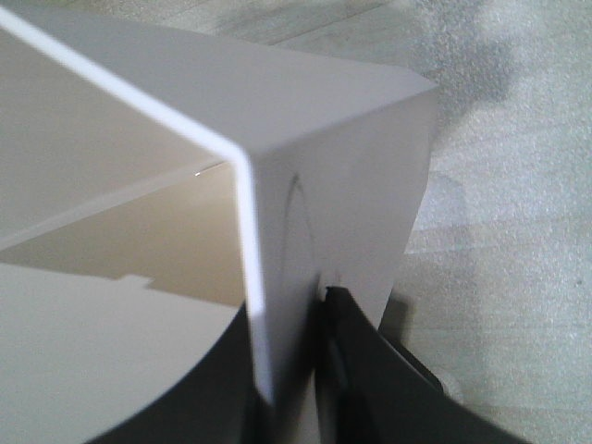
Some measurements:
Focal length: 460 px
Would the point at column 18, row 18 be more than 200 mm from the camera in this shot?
No

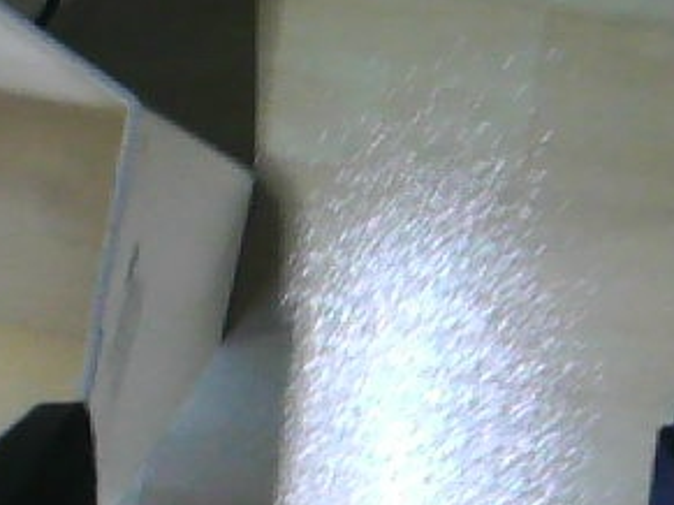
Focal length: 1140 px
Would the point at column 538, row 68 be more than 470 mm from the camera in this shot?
Yes

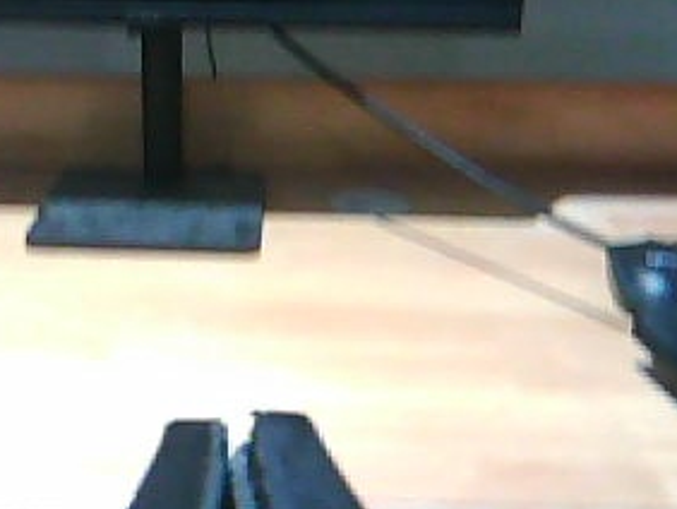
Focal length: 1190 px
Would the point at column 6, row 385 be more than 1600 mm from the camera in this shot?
No

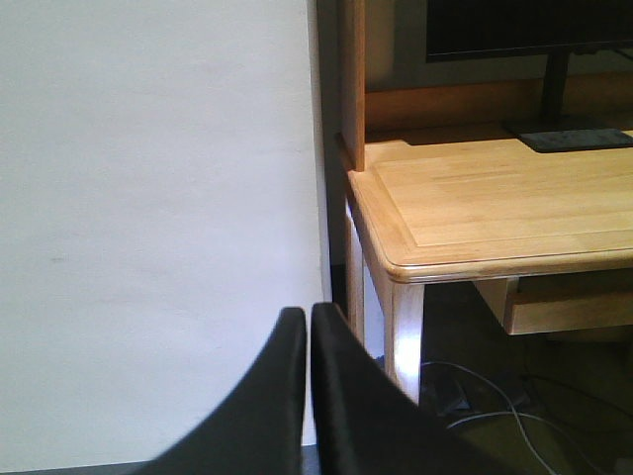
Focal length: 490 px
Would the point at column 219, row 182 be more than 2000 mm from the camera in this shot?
No

